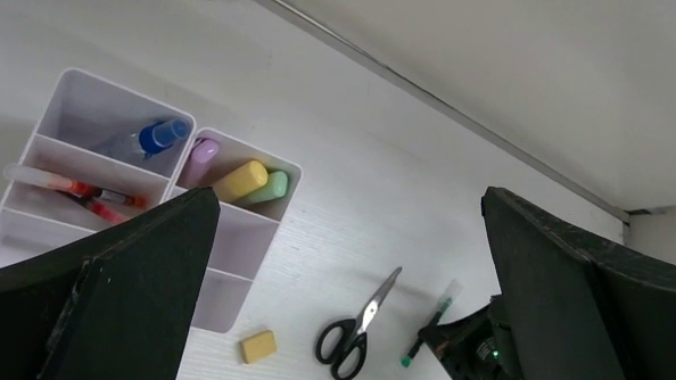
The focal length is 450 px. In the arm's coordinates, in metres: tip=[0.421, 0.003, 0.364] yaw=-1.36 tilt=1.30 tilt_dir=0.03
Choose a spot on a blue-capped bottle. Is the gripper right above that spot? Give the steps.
Blue-capped bottle: pixel (134, 147)
Going straight down, the gripper lands at: (156, 270)
Offset right in the picture ≈ -0.045 m
Offset up in the picture ≈ 0.088 m
Picture right, in the arm's axes = (cos(yaw), sin(yaw)) = (cos(-1.36), sin(-1.36)) = (0.209, -0.978)
Picture up, in the arm's axes = (-sin(yaw), cos(yaw)) = (0.978, 0.209)
Move = offset right × picture right + offset up × picture up = -0.045 × (0.209, -0.978) + 0.088 × (0.978, 0.209) = (0.077, 0.062) m
Target = tip + move = (0.421, 0.003) + (0.077, 0.062) = (0.498, 0.065) m
Distance to move = √(0.077² + 0.062²) = 0.099 m
Lined up (within 0.02 m)? 0.099 ≥ 0.02, so no
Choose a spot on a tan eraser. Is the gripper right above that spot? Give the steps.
Tan eraser: pixel (258, 346)
Going straight down, the gripper lands at: (156, 270)
Offset right in the picture ≈ 0.105 m
Offset up in the picture ≈ -0.068 m
Picture right, in the arm's axes = (cos(yaw), sin(yaw)) = (cos(-1.36), sin(-1.36)) = (0.209, -0.978)
Picture up, in the arm's axes = (-sin(yaw), cos(yaw)) = (0.978, 0.209)
Move = offset right × picture right + offset up × picture up = 0.105 × (0.209, -0.978) + (-0.068) × (0.978, 0.209) = (-0.045, -0.117) m
Target = tip + move = (0.421, 0.003) + (-0.045, -0.117) = (0.376, -0.114) m
Distance to move = √((-0.045)² + (-0.117)²) = 0.125 m
Lined up (within 0.02 m)? 0.125 ≥ 0.02, so no
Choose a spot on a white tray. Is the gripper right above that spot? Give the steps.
White tray: pixel (89, 107)
Going straight down, the gripper lands at: (156, 270)
Offset right in the picture ≈ -0.083 m
Offset up in the picture ≈ 0.115 m
Picture right, in the arm's axes = (cos(yaw), sin(yaw)) = (cos(-1.36), sin(-1.36)) = (0.209, -0.978)
Picture up, in the arm's axes = (-sin(yaw), cos(yaw)) = (0.978, 0.209)
Move = offset right × picture right + offset up × picture up = -0.083 × (0.209, -0.978) + 0.115 × (0.978, 0.209) = (0.095, 0.105) m
Target = tip + move = (0.421, 0.003) + (0.095, 0.105) = (0.516, 0.108) m
Distance to move = √(0.095² + 0.105²) = 0.142 m
Lined up (within 0.02 m)? 0.142 ≥ 0.02, so no
